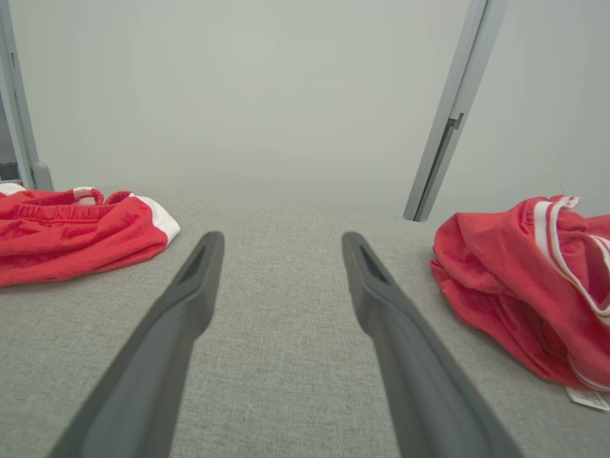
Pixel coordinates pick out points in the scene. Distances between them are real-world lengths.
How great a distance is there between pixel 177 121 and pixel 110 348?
0.626 m

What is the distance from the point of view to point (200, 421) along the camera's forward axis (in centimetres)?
18.9

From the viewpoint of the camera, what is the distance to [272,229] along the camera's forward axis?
15.23 inches

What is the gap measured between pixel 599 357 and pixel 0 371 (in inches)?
15.70

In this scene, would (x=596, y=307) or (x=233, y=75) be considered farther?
(x=233, y=75)

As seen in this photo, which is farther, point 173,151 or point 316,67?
point 173,151

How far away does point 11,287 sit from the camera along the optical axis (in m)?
0.252

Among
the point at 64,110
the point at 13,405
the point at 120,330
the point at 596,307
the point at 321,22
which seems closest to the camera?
the point at 13,405

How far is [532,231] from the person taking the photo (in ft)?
0.777

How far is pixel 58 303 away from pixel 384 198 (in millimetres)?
678

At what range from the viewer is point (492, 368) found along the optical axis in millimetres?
246

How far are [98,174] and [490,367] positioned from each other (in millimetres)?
919

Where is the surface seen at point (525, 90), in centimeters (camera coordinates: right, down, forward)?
(46.0, -29.0, 64.7)

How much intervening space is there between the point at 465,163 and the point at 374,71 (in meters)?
0.300

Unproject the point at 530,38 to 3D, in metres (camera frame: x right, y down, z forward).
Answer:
(0.444, -0.375, 0.603)

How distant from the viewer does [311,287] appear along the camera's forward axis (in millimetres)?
296

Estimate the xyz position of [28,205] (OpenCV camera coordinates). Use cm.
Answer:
(-26.2, -2.2, 27.9)

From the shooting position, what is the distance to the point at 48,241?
25.1 cm

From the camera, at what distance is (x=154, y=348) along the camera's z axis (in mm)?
63

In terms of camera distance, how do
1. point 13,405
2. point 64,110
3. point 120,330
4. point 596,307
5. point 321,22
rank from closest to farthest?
point 13,405 < point 596,307 < point 120,330 < point 321,22 < point 64,110

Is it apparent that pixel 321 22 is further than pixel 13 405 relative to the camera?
Yes

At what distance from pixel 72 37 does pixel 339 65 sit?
59.1cm

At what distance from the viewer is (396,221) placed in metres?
0.459
